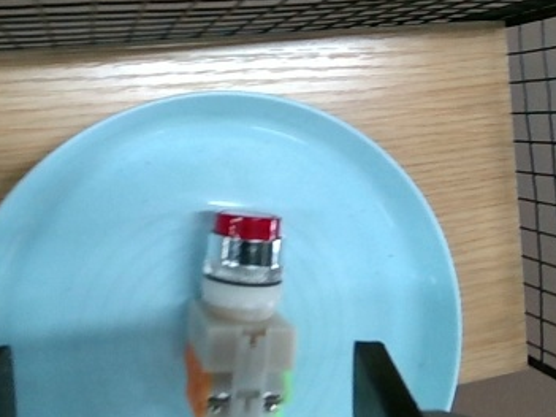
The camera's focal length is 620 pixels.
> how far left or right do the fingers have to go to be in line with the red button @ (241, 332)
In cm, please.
right 1.6
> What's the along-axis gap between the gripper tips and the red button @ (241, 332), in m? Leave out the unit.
0.039
